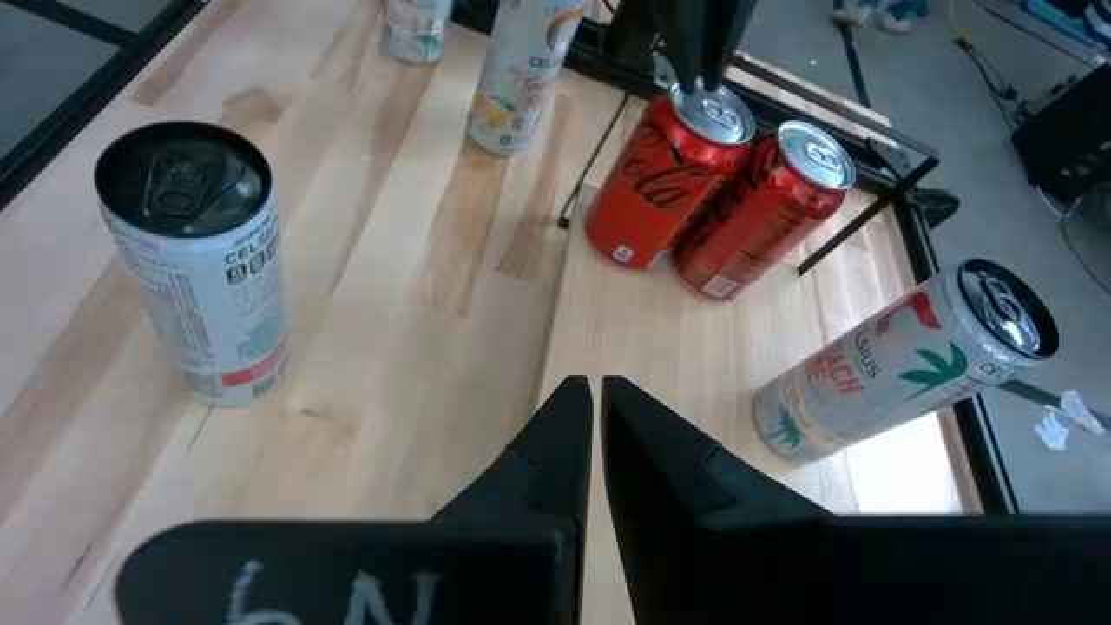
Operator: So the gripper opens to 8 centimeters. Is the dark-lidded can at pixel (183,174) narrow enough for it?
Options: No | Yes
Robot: Yes
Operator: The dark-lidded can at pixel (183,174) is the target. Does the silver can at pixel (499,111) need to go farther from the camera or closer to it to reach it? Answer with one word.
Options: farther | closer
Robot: closer
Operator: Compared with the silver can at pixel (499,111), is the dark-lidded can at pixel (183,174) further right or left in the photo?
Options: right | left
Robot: left
